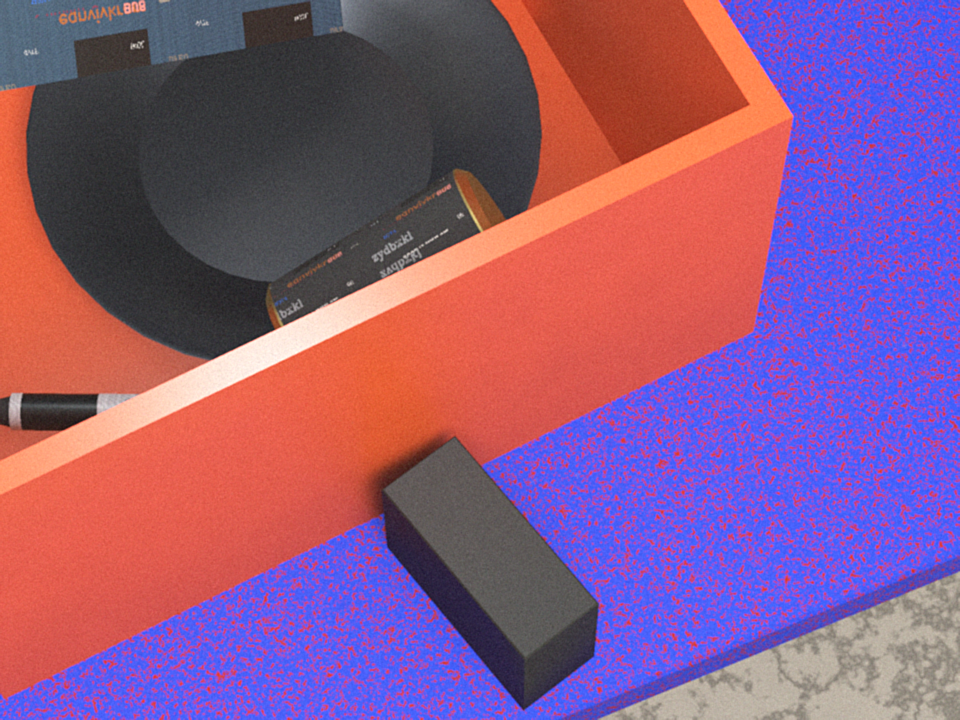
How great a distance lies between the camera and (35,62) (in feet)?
4.555

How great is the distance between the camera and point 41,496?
1.234m

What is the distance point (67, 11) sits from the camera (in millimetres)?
1395

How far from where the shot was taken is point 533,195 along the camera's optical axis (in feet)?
4.949

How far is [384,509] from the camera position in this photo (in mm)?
1388

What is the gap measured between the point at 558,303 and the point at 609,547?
0.521 feet

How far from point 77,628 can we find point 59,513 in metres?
0.133

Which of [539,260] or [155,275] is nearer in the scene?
[539,260]

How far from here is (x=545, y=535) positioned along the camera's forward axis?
143.9 centimetres

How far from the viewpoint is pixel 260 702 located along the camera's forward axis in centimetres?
140.6

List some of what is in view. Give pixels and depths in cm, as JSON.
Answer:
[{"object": "plate", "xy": [271, 158], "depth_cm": 151.3}]

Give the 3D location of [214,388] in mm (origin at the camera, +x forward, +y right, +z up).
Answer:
(1231, -108, -12)

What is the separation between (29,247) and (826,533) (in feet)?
1.360

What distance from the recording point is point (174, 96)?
1528 mm

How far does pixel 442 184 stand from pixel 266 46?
0.642ft

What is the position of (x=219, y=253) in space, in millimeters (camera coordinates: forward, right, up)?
(1492, -128, 52)

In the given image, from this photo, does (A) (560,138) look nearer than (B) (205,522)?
No

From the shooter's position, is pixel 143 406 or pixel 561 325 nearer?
pixel 143 406
